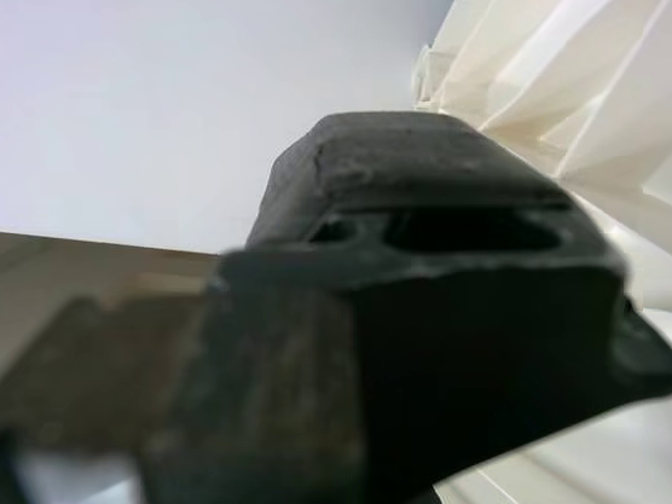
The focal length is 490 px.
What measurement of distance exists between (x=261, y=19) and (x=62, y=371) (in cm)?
47.0

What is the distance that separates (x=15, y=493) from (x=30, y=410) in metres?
0.010

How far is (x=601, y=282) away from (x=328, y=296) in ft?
0.149

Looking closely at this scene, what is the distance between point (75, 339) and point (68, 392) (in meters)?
0.020

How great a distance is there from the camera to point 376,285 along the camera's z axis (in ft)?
0.223

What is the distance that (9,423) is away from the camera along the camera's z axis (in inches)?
2.63

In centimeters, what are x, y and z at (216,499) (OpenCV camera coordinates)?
(-1.6, 3.4, 6.7)

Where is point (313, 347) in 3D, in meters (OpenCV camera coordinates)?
(-0.003, 0.013, 0.070)

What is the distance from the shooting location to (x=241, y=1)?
466 mm

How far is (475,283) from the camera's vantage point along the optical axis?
0.071m

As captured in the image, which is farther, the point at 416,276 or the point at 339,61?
the point at 339,61

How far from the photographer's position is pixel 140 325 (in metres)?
0.074

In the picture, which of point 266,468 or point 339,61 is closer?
point 266,468

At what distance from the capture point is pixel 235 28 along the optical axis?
477 mm

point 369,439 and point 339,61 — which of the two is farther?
point 339,61

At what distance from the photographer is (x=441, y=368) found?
66 mm

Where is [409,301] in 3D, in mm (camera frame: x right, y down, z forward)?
(10, 7, 66)

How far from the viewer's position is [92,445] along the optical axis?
62 mm

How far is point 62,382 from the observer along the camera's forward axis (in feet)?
0.239

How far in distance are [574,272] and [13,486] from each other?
86 millimetres

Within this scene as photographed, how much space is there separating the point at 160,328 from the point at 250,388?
0.63 inches
